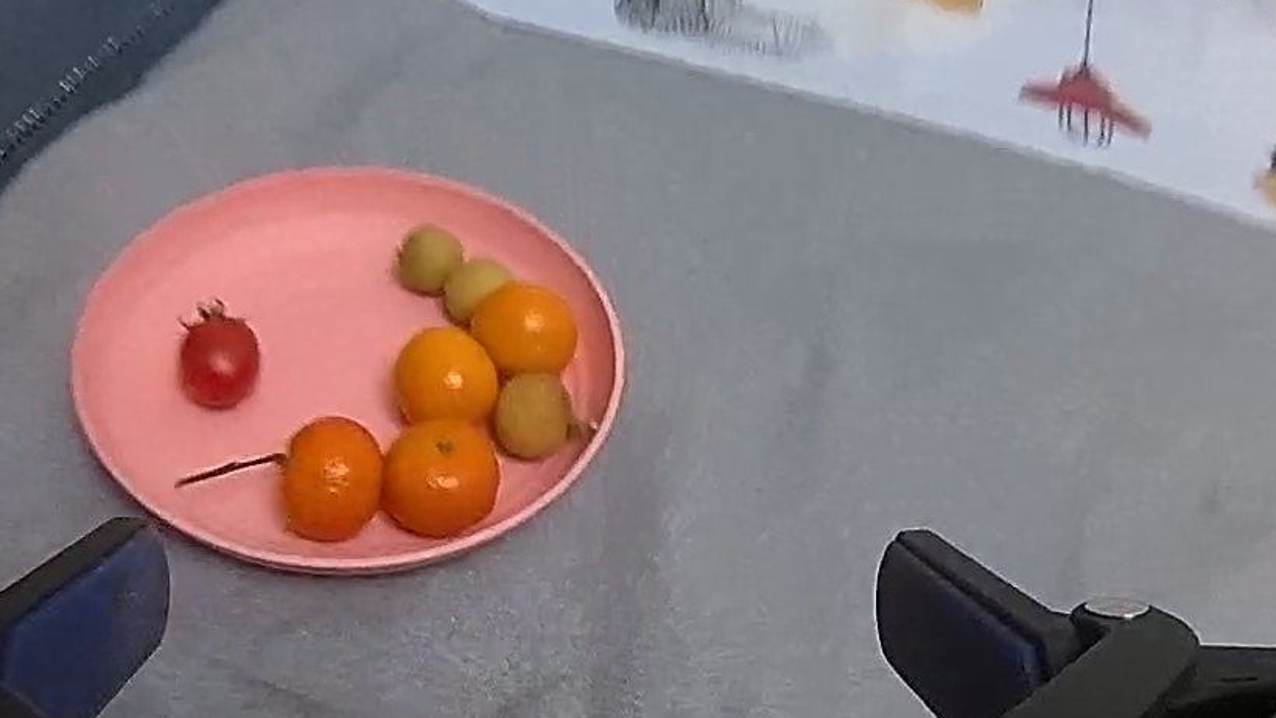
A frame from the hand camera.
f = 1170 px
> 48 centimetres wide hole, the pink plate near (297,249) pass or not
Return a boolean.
True
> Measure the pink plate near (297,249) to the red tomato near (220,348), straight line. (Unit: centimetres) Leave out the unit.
7.8
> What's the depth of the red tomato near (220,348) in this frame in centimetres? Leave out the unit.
40.6
